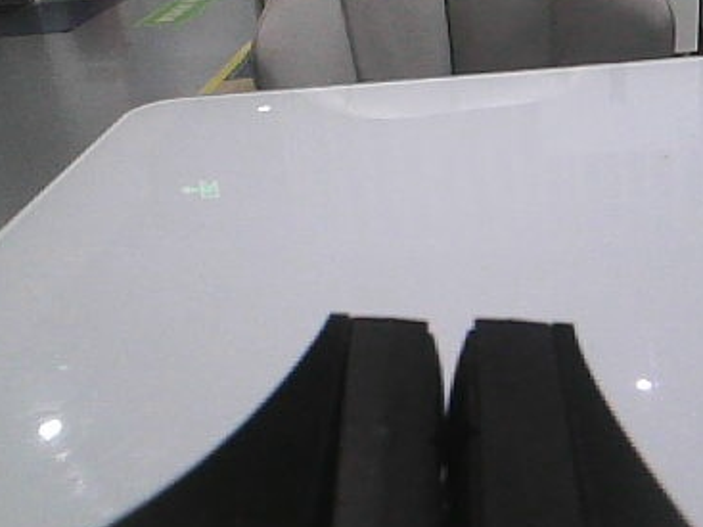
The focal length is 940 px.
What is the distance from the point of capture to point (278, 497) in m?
0.081

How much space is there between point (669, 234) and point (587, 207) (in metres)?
0.064

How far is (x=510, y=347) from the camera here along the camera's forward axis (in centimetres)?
10.9

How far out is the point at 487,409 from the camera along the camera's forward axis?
0.096 meters

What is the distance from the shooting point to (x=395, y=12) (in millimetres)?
1141

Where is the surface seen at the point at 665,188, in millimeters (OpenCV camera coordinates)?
(208, -49, 605)

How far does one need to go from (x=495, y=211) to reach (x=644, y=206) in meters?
0.096

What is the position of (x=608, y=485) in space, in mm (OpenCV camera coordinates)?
(23, 20, 85)

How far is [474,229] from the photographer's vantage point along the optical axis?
59.1cm

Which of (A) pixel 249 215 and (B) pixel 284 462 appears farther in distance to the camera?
(A) pixel 249 215

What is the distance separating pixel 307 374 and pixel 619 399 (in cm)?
34.0

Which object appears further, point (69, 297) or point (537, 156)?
point (537, 156)

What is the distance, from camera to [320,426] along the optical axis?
9.3cm

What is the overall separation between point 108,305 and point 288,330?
12.1 centimetres

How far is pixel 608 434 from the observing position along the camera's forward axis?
0.303ft

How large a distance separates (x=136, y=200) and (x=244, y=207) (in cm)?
9.1

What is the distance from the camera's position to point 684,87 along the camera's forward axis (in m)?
0.777

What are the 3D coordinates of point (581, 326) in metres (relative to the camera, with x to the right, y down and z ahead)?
(0.116, 0.032, 0.472)

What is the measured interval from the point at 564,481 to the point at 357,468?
0.019 meters

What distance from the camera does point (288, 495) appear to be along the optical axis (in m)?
0.082

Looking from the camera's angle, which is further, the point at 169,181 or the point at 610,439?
the point at 169,181

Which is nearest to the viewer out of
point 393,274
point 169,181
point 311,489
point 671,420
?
point 311,489

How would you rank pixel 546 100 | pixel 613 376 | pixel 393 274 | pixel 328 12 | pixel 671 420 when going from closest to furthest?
pixel 671 420, pixel 613 376, pixel 393 274, pixel 546 100, pixel 328 12
